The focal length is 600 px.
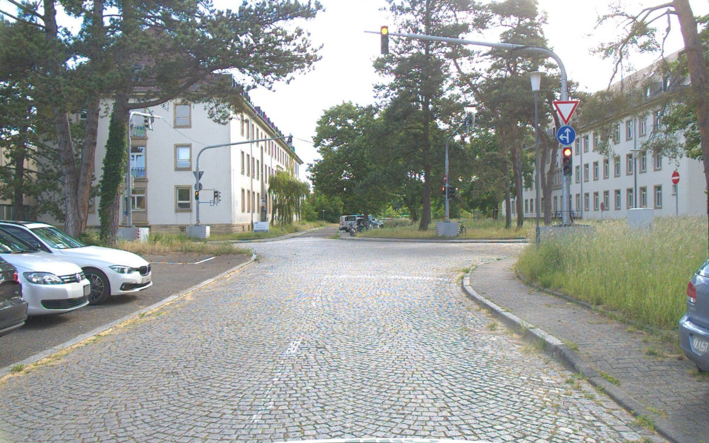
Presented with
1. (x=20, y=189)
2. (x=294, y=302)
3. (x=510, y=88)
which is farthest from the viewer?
(x=20, y=189)

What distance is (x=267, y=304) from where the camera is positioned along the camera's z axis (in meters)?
11.0

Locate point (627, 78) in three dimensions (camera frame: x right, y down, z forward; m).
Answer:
(10.91, -5.41, 24.32)

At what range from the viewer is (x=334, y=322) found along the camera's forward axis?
29.1 feet

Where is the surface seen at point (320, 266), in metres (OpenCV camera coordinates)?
(-1.27, 1.49, 19.08)

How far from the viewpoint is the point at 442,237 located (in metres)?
40.3

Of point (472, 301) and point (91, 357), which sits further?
point (472, 301)

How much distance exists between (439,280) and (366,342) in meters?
8.12

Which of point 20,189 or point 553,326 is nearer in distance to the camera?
point 553,326

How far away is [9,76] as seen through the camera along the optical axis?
811 inches

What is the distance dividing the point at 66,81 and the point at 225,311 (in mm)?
13275

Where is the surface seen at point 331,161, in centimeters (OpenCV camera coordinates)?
(-281, -525, 5880)

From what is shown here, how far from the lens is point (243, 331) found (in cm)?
830

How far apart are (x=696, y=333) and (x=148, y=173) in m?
51.7

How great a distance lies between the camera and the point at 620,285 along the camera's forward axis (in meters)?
9.11

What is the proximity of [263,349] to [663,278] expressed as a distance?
5.24m

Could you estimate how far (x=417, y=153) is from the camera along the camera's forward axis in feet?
149

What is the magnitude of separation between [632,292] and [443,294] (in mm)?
4853

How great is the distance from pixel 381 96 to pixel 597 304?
134ft

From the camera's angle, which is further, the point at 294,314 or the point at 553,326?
the point at 294,314

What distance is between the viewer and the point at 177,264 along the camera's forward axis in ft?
65.6

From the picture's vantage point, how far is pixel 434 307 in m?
10.4

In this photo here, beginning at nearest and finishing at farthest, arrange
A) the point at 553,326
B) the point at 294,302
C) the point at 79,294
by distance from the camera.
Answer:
the point at 553,326
the point at 79,294
the point at 294,302
